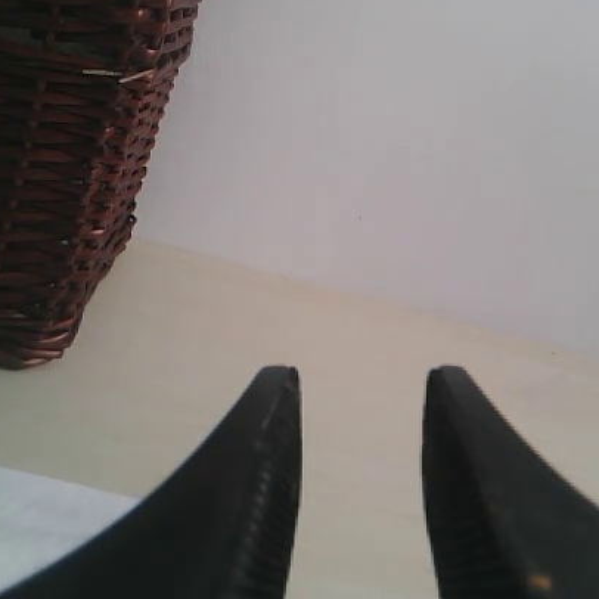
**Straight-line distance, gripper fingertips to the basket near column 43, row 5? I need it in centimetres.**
34.4 centimeters

